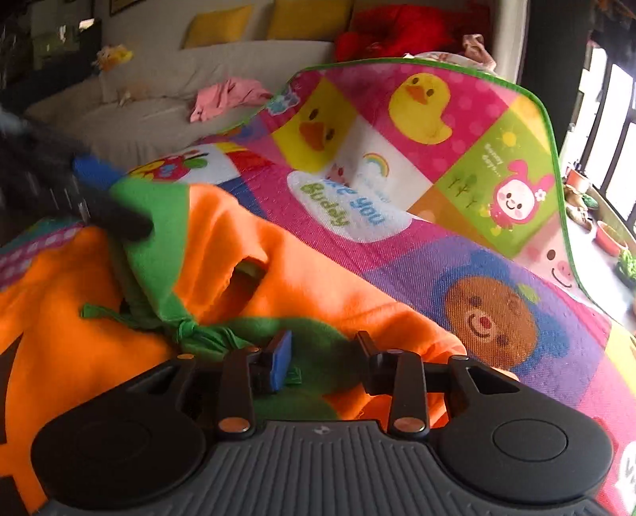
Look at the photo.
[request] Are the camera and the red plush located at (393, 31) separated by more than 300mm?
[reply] yes
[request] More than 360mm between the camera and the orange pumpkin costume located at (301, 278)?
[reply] no
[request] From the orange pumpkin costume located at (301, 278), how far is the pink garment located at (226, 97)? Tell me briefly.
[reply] I'd say 971mm.
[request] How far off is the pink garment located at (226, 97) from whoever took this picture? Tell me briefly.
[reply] Its depth is about 858mm.
